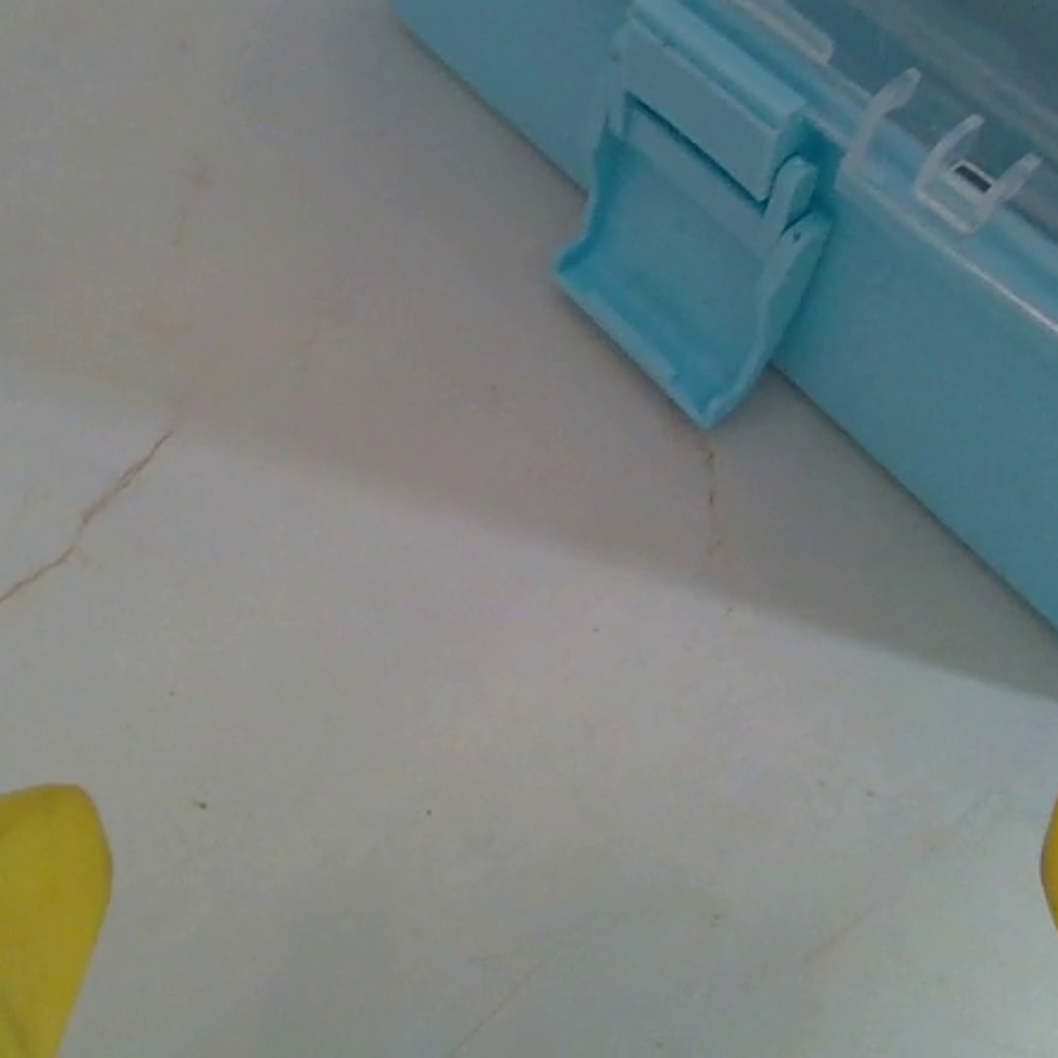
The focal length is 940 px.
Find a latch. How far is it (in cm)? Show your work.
Location: (689, 265)
Edges: (659, 382), (743, 52)
Span in pixels = sqrt((743 - 659)^2 + (382 - 52)^2) = 341 px
Real span: about 6.1 cm
Distance = focal length * real span / span in pixels = 940 * 6.1 / 341 = 16.8 cm
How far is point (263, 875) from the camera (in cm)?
15.4
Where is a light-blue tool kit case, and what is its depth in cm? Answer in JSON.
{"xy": [892, 158], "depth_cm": 13.9}
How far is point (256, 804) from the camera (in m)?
0.159
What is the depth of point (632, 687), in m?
0.166
